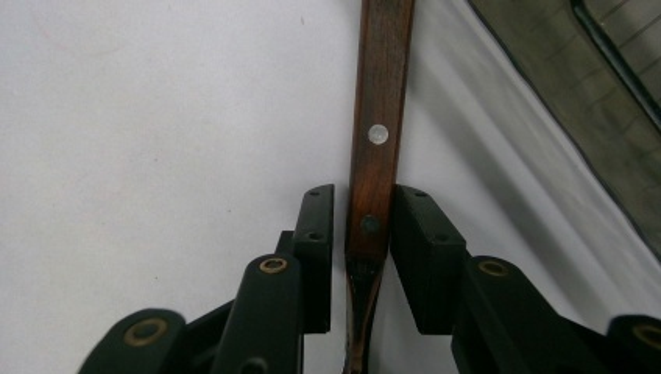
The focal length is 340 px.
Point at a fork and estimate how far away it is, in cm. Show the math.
Pixel: (381, 117)
Edge pixels: (351, 184), (392, 188)
Apparent size = √((392 − 351)² + (188 − 184)²) = 41 px
Real size ≈ 1.0 cm
Depth = focal length × real size ÷ apparent size = 340 × 1.0 ÷ 41 = 8.3 cm
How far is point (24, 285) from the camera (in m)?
0.112
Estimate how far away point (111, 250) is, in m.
0.110
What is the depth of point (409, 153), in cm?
10.8
